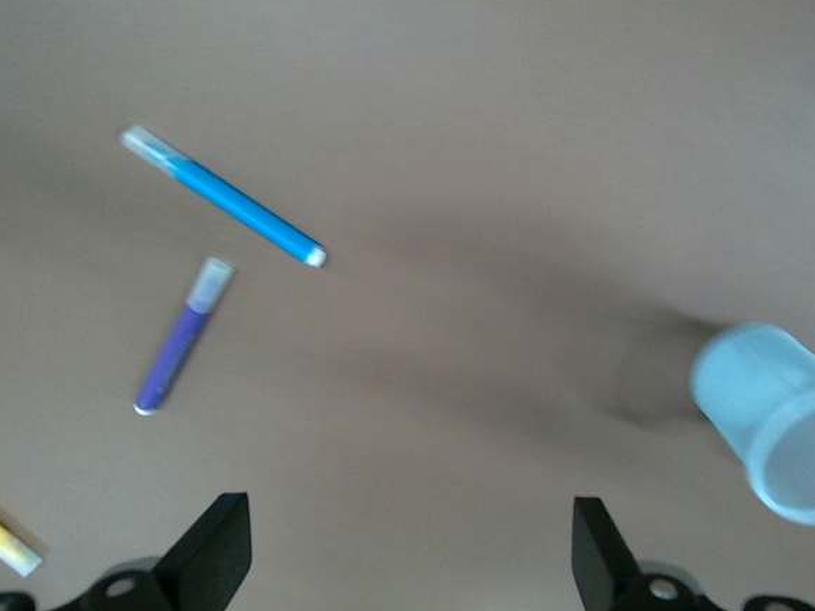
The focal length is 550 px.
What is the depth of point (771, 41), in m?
0.317
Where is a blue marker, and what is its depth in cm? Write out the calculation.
Location: (136, 138)
Endpoints: (125, 131), (323, 261)
Span in pixels = √((323 - 125)² + (261 - 131)²) = 237 px
True span ≈ 14.2 cm
Distance from the camera = focal length × true span / span in pixels = 550 × 14.2 / 237 = 33.0 cm
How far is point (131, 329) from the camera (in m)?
0.380
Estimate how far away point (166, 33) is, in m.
0.314
